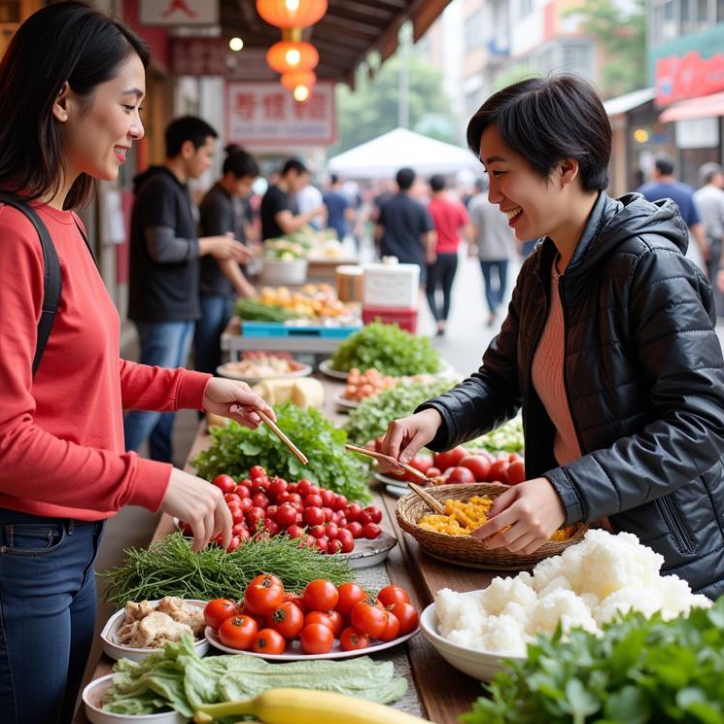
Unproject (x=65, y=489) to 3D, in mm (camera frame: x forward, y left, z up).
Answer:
(1902, 532, -228)

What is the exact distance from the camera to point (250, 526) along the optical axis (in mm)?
3061

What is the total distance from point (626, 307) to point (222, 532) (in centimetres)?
100

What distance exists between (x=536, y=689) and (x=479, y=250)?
537 inches

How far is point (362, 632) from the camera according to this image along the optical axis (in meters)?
2.29

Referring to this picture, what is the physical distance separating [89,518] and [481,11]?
64.7 metres

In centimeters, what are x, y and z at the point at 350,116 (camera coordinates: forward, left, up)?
(7349, 81, 1711)

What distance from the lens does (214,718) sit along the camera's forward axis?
196cm

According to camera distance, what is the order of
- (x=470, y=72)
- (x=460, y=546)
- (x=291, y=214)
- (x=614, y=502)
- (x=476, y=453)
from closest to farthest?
(x=614, y=502) → (x=460, y=546) → (x=476, y=453) → (x=291, y=214) → (x=470, y=72)

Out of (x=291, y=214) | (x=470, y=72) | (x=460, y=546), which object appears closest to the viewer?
(x=460, y=546)

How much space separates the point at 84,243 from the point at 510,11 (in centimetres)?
5471

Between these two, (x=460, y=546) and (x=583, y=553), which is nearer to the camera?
(x=583, y=553)

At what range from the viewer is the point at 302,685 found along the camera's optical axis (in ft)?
6.59

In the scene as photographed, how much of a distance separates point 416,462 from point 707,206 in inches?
433

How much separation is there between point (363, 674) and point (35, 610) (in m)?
0.66

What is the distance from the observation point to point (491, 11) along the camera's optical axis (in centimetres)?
6152

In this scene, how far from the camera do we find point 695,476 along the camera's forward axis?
7.54ft

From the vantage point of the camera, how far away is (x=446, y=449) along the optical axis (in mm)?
3039

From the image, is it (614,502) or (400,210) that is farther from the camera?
(400,210)

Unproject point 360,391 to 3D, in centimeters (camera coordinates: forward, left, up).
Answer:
(524, 1, -14)

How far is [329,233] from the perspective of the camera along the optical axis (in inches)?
605

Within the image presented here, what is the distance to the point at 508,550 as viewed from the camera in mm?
2619

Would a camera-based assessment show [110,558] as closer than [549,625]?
No
